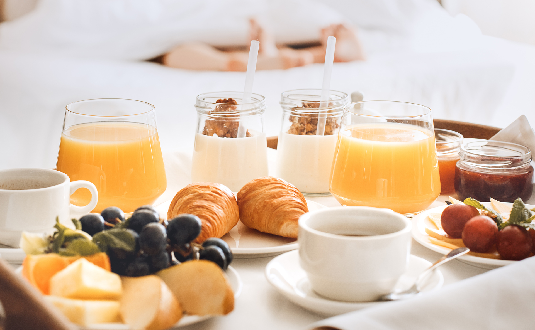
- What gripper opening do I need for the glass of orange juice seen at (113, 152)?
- around 4.1 inches
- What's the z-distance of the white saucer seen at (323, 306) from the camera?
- around 22.1 inches
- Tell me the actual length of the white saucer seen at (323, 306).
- around 5.4 inches
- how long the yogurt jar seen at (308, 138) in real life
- around 4.9 inches
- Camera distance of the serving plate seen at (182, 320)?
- around 21.0 inches
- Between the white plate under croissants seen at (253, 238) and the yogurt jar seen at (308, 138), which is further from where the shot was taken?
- the yogurt jar
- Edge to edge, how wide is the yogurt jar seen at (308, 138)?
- around 2.7 inches
